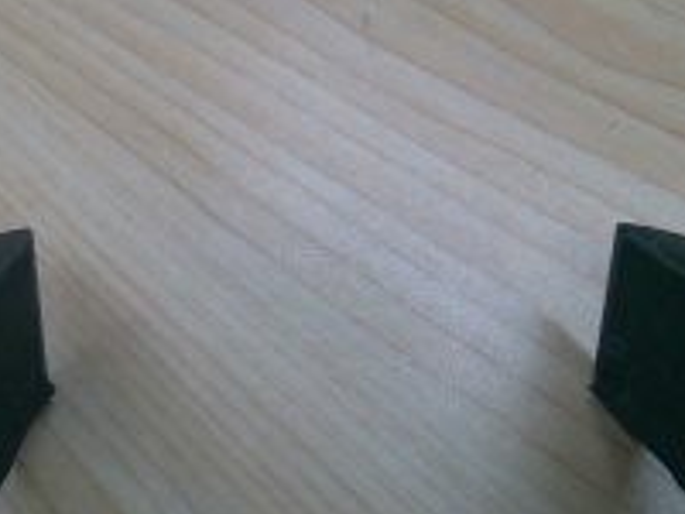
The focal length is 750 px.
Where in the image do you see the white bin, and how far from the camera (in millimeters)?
not in this picture
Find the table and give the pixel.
[392, 63]
